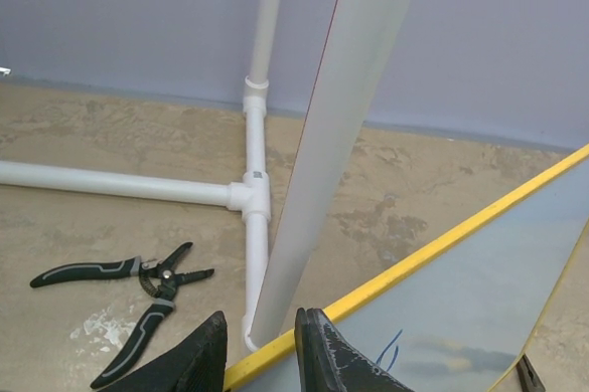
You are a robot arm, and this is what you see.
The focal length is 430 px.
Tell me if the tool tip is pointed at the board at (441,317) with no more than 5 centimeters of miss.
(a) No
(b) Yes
(a) No
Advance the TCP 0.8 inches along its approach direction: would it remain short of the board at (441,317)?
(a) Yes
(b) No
(a) Yes
